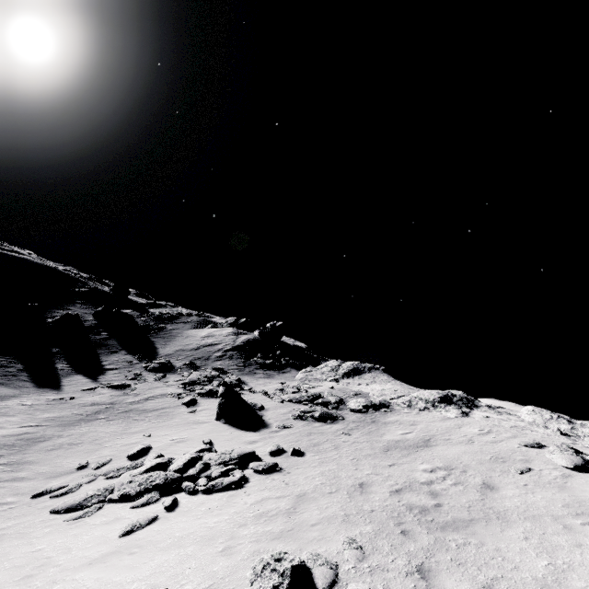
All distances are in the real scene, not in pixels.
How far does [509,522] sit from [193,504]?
9.18 meters

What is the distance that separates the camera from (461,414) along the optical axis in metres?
18.8

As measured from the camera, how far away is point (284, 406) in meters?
21.0

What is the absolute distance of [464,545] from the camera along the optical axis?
697 cm

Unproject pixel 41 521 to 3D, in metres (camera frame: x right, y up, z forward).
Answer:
(-8.01, -7.19, 9.34)

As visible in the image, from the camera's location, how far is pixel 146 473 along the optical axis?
11.5 metres

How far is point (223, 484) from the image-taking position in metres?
10.4

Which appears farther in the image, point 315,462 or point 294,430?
point 294,430

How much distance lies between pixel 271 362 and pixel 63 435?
2019cm

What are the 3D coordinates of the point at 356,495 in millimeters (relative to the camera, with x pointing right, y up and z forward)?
(1961, -6348, 9297)

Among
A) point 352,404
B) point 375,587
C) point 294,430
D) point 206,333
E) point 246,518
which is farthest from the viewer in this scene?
point 206,333

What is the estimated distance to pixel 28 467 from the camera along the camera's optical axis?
13.2 metres

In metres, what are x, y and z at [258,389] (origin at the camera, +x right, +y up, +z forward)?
(-3.23, -8.47, 26.19)

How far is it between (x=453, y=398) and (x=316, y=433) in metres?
11.3

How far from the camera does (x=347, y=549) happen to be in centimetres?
666

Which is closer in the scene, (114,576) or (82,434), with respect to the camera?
(114,576)

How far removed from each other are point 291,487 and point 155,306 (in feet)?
170

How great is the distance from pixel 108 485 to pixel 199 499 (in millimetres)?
4016

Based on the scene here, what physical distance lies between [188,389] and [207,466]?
47.8ft

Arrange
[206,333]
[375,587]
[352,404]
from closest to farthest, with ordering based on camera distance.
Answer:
[375,587] → [352,404] → [206,333]

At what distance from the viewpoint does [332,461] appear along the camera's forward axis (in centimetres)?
1214

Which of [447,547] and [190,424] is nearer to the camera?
[447,547]

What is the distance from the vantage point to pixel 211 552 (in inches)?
275
